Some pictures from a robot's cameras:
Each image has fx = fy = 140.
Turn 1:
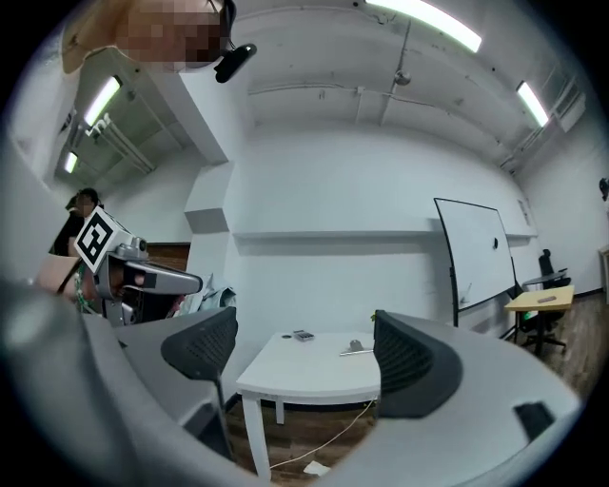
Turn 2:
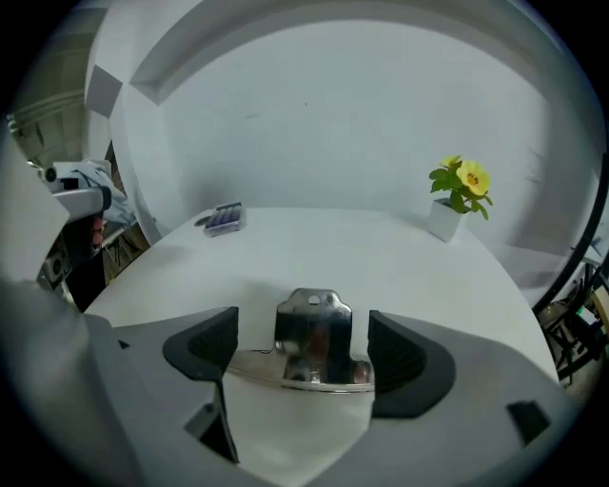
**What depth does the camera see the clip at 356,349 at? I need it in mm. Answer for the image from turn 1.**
578 millimeters.

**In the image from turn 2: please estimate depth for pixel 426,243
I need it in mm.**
223 millimeters.

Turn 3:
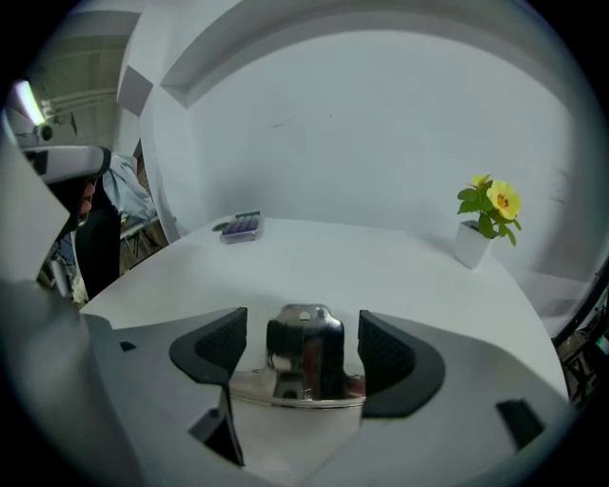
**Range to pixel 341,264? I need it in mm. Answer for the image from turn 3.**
225 millimeters.

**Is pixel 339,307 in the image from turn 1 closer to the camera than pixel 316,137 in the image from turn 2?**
No.

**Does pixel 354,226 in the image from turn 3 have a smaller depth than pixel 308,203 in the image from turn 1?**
Yes.

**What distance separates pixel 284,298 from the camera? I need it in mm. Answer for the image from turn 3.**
175 millimeters.

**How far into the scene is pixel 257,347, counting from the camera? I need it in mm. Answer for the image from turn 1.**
963 millimeters.

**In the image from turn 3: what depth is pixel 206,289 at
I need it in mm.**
188 millimeters.

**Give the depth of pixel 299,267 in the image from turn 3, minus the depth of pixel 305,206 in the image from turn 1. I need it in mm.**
-983 millimeters.

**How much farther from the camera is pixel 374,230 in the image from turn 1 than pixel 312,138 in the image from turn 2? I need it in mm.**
737 millimeters.

